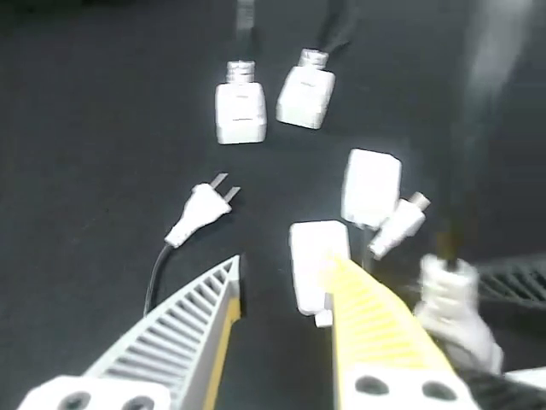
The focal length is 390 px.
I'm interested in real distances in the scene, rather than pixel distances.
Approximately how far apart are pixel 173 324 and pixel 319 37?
324 mm

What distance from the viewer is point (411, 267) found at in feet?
0.761

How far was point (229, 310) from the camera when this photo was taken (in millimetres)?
112

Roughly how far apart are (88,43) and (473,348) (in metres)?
0.357

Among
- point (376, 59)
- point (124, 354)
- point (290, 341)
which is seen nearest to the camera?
point (124, 354)

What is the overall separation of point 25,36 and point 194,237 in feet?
0.839

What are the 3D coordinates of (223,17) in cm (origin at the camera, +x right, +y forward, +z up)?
(-3.8, 36.5, 17.1)

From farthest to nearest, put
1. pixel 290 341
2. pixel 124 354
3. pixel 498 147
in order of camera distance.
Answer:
pixel 498 147 → pixel 290 341 → pixel 124 354

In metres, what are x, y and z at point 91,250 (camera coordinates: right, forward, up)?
(-0.102, 0.230, -0.030)

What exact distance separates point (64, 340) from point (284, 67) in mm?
255

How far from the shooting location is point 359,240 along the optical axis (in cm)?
24.0

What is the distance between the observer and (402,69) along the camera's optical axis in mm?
334

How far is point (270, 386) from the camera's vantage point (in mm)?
194

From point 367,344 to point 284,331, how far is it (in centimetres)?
13.3

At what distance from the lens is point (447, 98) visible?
31.6cm

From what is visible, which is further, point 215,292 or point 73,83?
point 73,83

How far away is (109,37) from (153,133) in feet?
0.408

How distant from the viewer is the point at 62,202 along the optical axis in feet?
0.813

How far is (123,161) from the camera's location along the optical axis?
0.268 metres

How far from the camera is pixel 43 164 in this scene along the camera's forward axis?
263 mm

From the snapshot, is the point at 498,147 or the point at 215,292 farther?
the point at 498,147

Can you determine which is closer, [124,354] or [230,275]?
[124,354]

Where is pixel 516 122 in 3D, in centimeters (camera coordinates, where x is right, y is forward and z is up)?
(19.8, 30.4, 6.0)
